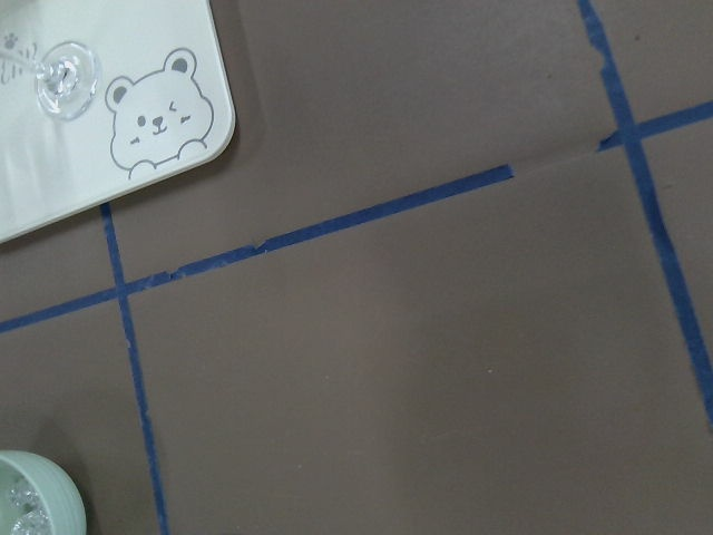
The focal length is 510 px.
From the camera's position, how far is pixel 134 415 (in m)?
0.42

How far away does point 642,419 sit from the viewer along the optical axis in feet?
1.02

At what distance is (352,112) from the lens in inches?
14.81

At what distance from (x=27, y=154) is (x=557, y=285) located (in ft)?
1.53

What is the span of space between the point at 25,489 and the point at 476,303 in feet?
1.35

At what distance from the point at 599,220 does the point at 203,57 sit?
1.061 ft

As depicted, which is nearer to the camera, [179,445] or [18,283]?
[179,445]

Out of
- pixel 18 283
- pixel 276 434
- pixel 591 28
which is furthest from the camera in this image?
pixel 18 283

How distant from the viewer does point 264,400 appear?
15.27 inches

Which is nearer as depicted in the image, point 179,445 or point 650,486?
point 650,486

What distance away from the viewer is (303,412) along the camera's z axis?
1.240 feet

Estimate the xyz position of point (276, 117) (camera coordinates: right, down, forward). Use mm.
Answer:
(-62, -114, 395)

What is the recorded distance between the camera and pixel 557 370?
1.070 feet

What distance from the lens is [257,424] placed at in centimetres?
38.9

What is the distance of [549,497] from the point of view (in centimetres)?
32.4

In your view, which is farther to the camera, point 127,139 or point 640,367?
point 127,139

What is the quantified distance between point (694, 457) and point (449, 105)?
0.872 feet

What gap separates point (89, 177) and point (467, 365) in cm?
35.2

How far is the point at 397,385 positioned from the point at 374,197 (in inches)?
5.22

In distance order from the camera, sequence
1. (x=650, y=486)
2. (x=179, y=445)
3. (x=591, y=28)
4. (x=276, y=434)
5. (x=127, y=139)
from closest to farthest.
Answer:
1. (x=650, y=486)
2. (x=591, y=28)
3. (x=276, y=434)
4. (x=179, y=445)
5. (x=127, y=139)

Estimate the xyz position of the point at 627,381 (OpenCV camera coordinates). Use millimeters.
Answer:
(164, 71, 314)

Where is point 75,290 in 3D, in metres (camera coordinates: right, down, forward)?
(-0.246, 0.021, 0.448)

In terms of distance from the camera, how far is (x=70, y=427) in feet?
1.46
